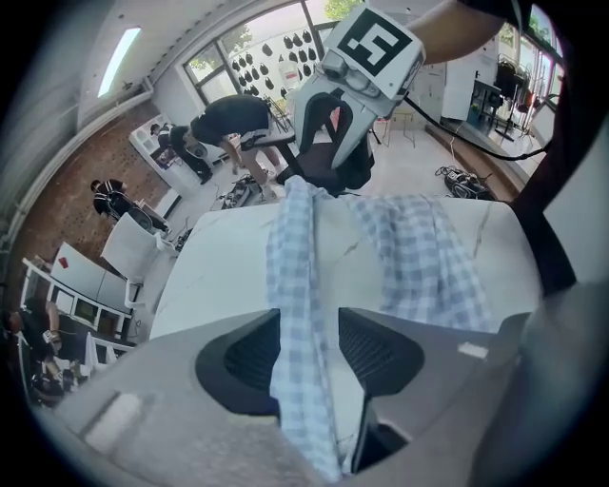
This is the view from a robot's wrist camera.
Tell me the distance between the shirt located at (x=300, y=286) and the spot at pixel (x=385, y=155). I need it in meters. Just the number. 1.96
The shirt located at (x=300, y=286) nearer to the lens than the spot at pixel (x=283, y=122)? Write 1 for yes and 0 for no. 1
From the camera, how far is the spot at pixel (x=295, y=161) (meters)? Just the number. 0.67
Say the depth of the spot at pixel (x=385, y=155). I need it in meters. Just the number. 1.49
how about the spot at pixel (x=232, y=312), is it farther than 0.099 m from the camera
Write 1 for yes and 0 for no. 1
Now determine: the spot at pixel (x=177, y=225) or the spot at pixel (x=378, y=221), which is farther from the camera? spot at pixel (x=177, y=225)
